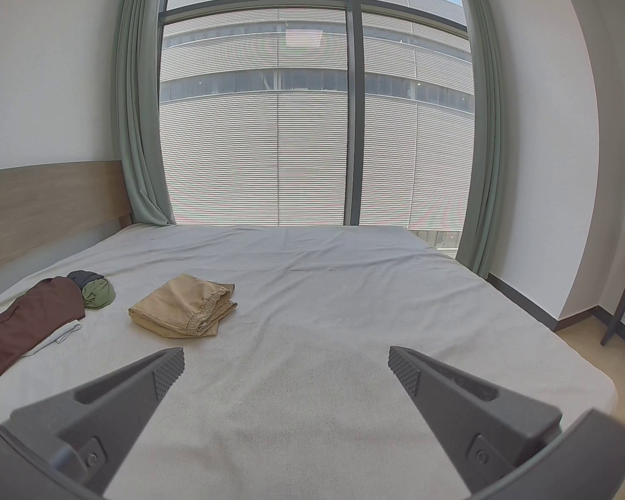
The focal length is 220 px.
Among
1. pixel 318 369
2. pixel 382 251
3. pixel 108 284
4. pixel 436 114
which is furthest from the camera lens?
pixel 436 114

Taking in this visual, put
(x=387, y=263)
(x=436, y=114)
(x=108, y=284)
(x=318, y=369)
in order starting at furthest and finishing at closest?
(x=436, y=114) > (x=387, y=263) > (x=108, y=284) > (x=318, y=369)

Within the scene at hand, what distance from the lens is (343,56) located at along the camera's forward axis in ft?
4.117

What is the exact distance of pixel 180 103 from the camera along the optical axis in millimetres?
1189

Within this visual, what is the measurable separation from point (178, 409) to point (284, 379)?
195 mm

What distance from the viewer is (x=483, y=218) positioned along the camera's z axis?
1.434 m

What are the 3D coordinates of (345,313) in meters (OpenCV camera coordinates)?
(0.090, 0.169, 0.587)

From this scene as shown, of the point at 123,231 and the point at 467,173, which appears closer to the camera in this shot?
the point at 123,231

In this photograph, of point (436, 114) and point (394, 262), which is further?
point (436, 114)

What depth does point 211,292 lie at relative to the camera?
56.0 centimetres

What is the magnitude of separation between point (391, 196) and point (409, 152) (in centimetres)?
34.2

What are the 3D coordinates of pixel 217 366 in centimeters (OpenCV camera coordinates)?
(-18.4, 23.5, 38.9)

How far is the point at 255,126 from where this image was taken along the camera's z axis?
4.390 ft

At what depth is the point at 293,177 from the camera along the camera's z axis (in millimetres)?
1490

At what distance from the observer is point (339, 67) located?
50.56 inches

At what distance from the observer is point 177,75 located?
1118mm

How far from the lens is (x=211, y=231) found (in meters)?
1.257

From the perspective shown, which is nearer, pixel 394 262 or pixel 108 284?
pixel 108 284

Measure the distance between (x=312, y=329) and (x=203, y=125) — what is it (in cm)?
147.9

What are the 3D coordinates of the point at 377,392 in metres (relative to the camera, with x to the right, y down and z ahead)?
(0.122, 0.255, 0.360)

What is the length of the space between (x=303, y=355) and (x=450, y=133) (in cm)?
179.0

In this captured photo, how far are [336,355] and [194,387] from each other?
0.286 metres

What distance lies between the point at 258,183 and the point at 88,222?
3.696ft
